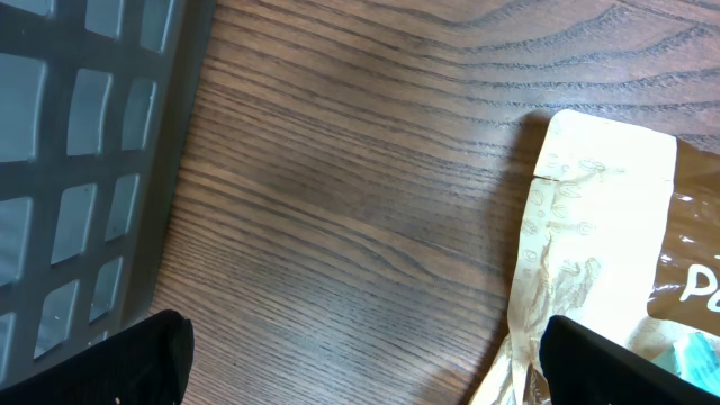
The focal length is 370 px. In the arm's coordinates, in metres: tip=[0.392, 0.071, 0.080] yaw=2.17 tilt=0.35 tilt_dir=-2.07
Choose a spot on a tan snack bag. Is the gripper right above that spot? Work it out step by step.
Tan snack bag: pixel (619, 266)
Where the gripper would land: (388, 248)
Gap right in the picture ≈ 0.082 m
Gap up in the picture ≈ 0.010 m, ignoring height (the point only appears below the landing spot because of the viewpoint)
Picture right, in the arm's axes = (cos(yaw), sin(yaw)) = (cos(2.17), sin(2.17)) = (-0.564, 0.826)
Picture up, in the arm's axes = (-sin(yaw), cos(yaw)) = (-0.826, -0.564)
Move = gap right · picture right + gap up · picture up = 0.082 · (-0.564, 0.826) + 0.010 · (-0.826, -0.564) = (-0.055, 0.062) m
New position = tip + move = (0.392, 0.071) + (-0.055, 0.062) = (0.337, 0.133) m
Distance to move = √((-0.055)² + 0.062²) = 0.083 m
Lined up (within 0.02 m)? 0.083 ≥ 0.02, so no
